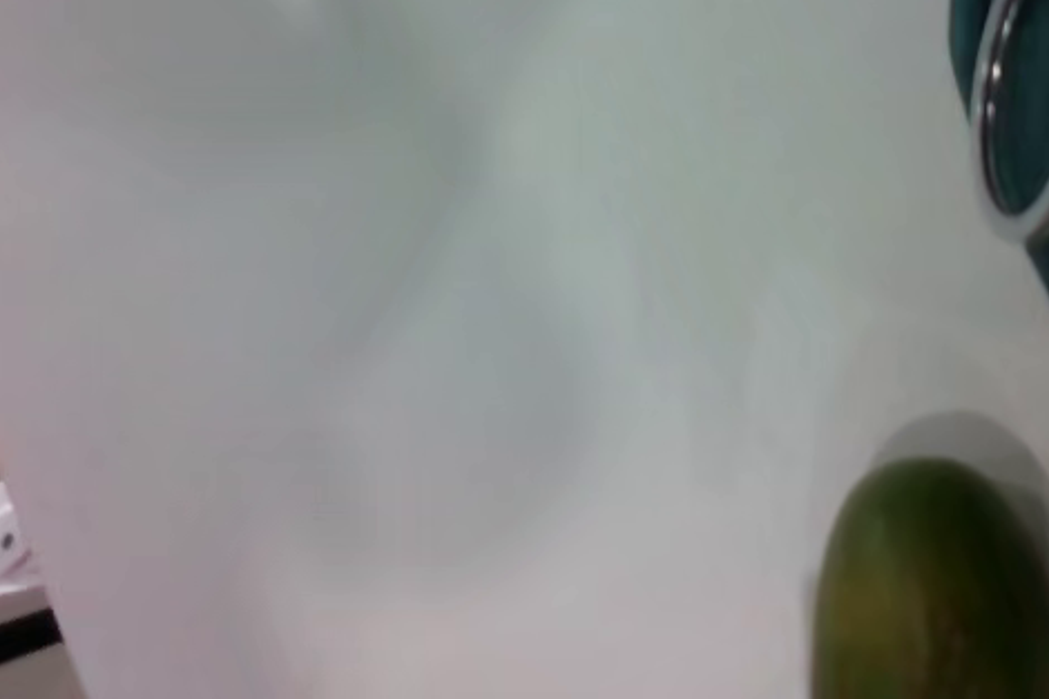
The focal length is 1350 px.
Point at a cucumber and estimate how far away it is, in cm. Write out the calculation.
Position in the image: (938, 608)
Endpoints: (820, 579), (1047, 579)
Size in the image = 1047 - 820 = 227 px
Physical size ≈ 3.9 cm
Distance = focal length * physical size / size in the image = 1350 * 3.9 / 227 = 23.2 cm
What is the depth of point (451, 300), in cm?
28.9
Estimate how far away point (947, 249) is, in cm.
25.7
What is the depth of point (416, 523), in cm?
29.4
